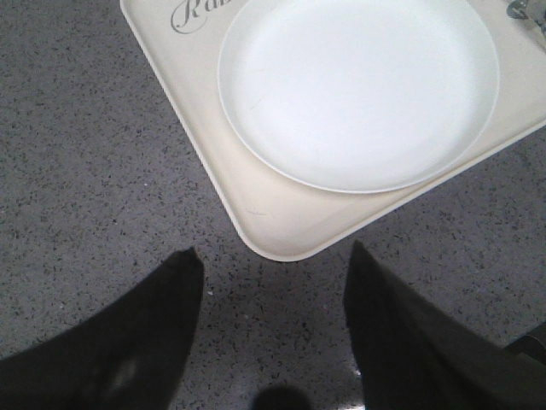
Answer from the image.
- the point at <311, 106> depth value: 29.5cm
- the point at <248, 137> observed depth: 28.4cm
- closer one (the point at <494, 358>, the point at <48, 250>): the point at <494, 358>
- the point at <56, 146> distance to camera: 30.1cm
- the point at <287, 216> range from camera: 26.9cm
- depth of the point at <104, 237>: 27.3cm
